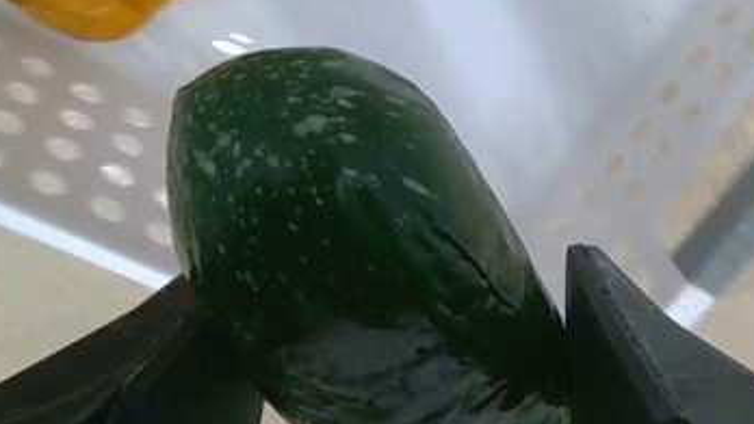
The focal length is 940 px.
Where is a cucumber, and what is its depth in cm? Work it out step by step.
Pixel: (349, 247)
Edges: (254, 382), (510, 224)
Span in the image = sqrt((510 - 254)**2 + (382 - 224)**2) = 301 px
Actual span ~ 3.5 cm
Distance from the camera = focal length * actual span / span in the image = 940 * 3.5 / 301 = 10.9 cm
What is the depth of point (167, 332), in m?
0.099
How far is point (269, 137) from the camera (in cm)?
10.2
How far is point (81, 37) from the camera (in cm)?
26.2
